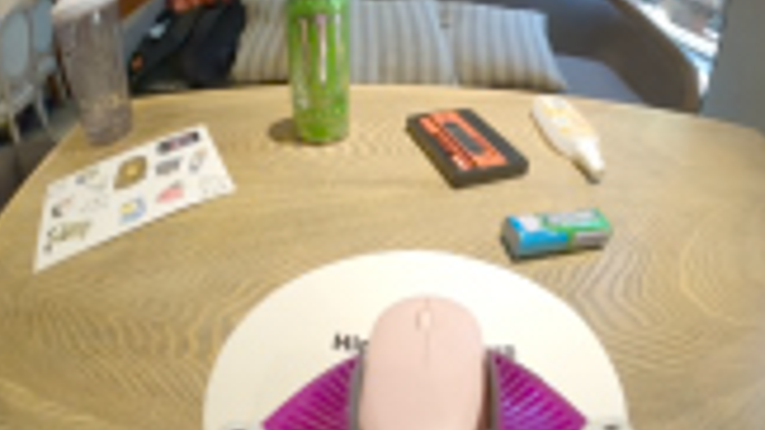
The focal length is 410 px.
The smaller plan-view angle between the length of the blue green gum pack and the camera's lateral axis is 8 deg.
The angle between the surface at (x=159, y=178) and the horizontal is 1 deg.
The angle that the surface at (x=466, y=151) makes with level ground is 2 deg.
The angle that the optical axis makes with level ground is 40 deg.
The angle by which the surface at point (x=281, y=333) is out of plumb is 90 deg.
